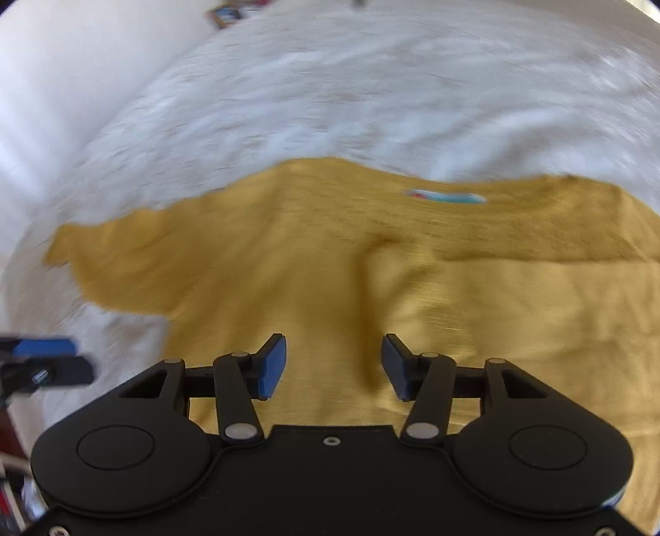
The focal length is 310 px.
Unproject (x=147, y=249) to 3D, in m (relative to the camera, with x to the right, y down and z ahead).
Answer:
(-0.204, -0.023, 0.290)

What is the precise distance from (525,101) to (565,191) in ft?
0.459

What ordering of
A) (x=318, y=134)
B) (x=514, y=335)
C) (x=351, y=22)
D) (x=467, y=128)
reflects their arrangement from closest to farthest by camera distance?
(x=514, y=335) < (x=467, y=128) < (x=318, y=134) < (x=351, y=22)

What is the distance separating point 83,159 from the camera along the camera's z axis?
49.0 cm

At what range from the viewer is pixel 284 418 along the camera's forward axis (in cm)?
16.6

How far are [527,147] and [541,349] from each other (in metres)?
0.181

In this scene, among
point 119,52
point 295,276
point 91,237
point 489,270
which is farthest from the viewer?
point 119,52

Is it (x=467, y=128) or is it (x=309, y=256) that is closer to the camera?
(x=309, y=256)

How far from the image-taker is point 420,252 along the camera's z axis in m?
0.199

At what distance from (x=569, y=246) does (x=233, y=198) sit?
293mm

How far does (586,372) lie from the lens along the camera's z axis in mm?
124

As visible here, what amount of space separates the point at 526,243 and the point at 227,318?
218 mm

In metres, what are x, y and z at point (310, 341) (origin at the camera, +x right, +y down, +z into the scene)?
(-0.015, 0.044, 0.188)

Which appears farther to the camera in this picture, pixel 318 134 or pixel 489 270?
pixel 318 134

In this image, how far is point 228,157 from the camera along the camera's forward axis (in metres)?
0.329

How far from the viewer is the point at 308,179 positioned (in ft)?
0.881

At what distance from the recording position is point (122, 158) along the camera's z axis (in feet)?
1.511

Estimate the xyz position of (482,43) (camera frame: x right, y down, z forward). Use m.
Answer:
(0.238, -0.365, 0.350)

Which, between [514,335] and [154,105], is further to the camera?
[154,105]

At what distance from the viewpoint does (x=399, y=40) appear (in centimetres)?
41.0

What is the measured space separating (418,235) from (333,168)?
109mm

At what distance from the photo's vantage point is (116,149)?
1.612 feet

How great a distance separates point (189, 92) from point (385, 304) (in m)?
0.664
